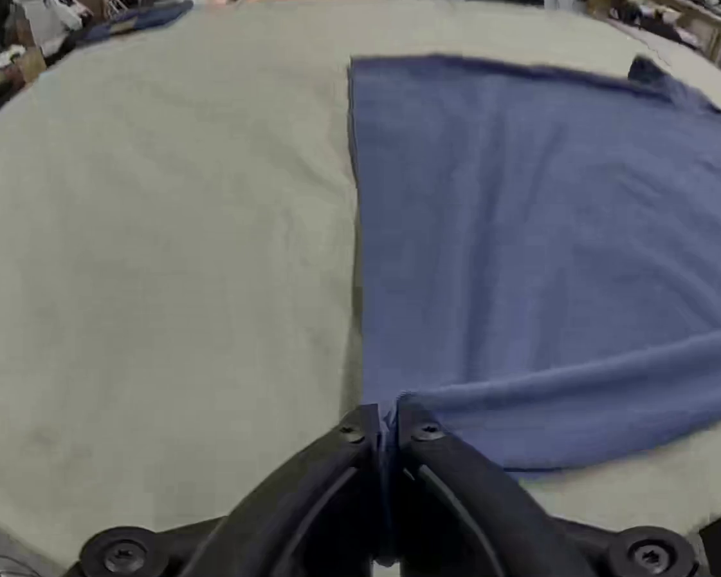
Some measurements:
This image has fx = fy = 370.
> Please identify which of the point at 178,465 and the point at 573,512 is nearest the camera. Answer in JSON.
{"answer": "point at 573,512"}
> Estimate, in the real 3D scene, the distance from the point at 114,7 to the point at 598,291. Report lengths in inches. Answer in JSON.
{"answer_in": 188.7}
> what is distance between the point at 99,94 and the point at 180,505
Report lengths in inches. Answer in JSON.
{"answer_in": 21.3}
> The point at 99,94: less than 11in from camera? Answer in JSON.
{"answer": false}
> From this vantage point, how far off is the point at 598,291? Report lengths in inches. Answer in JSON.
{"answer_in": 7.8}
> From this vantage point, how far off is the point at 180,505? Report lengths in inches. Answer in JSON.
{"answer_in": 5.5}
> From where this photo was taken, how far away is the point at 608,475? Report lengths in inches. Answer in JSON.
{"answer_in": 5.0}
